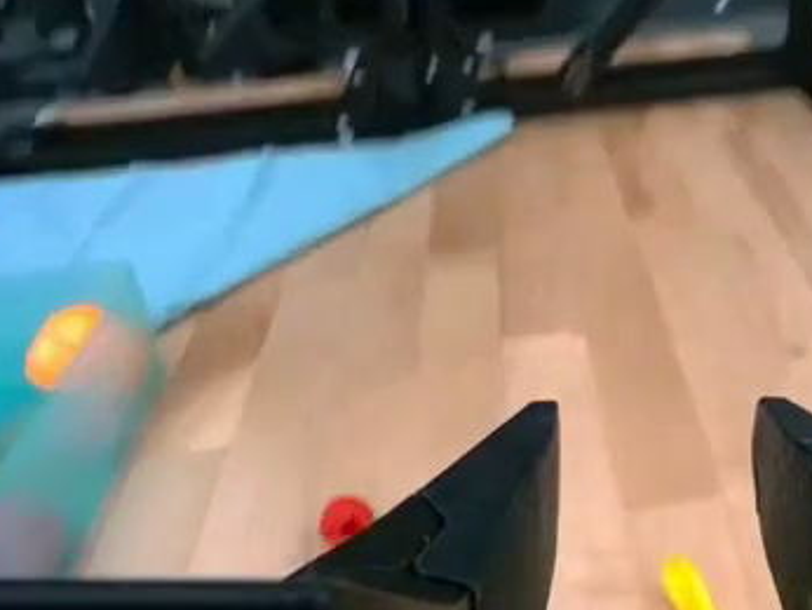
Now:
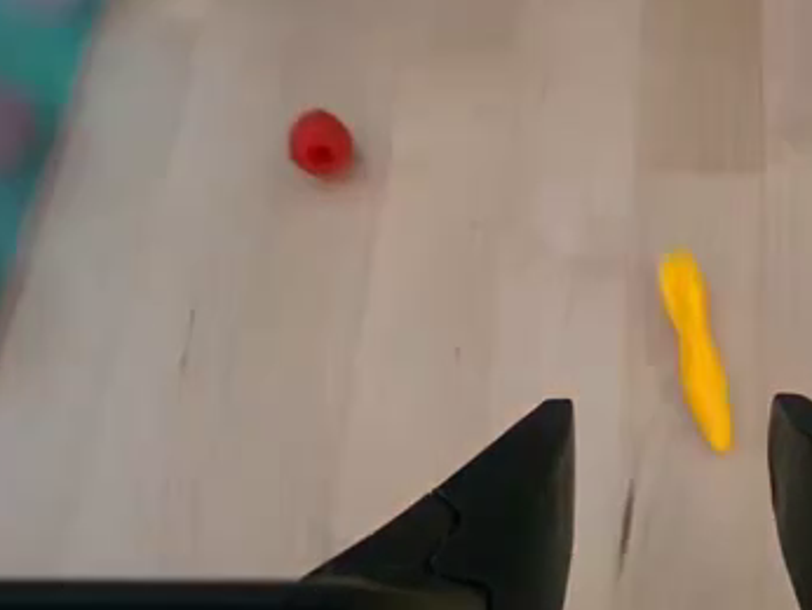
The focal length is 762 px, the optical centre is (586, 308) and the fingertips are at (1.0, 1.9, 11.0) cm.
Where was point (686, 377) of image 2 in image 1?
out of view
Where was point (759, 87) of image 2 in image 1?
[702, 436]
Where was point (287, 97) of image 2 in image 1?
[310, 490]
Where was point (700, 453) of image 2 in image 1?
out of view
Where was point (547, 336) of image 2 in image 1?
out of view
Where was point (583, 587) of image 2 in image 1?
out of view
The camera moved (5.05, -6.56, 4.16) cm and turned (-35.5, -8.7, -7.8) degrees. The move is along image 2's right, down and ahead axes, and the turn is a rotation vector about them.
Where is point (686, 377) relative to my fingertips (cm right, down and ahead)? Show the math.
In image 1: out of view, so can't triangulate
Estimated depth: about 24.7 cm
Right of the camera = (x - centre x) * depth / focal length = (686 - 586) * 24.7 / 762 = 3.2 cm
Down from the camera = (y - centre y) * depth / focal length = (377 - 308) * 24.7 / 762 = 2.2 cm
Offset = (right, down, depth) - fingertips = (3.2, 2.2, 24.7) - (1.0, 1.9, 11.0) = (2.2, 0.3, 13.7) cm
Between the fingers? no
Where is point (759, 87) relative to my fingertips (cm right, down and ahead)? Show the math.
In image 1: (702, 436)
Lens distortion: small
Without the rotation = (702, 436) rotated by (35.5, 8.7, 7.8) degrees = (859, -40)
Parallax in y = -40 - 87 = -127 px
Pixels from centre = -40 - 308 = -348 px
Depth = (focal length * move down - pixels from centre * move ahead) / parallax = (762 * (-6.56) - (-348) * 4.16) / (-127) = (-4998.72 - (-1447.68)) / (-127) = -3551.04 / (-127) = 28.0 cm
Right of the camera = (x - centre x) * depth / focal length = (759 - 586) * 28.0 / 762 = 6.4 cm
Down from the camera = (y - centre y) * depth / focal length = (87 - 308) * 28.0 / 762 = -8.1 cm
Offset = (right, down, depth) - fingertips = (6.4, -8.1, 28.0) - (1.0, 1.9, 11.0) = (5.4, -10.0, 17.0) cm
Between the fingers? no
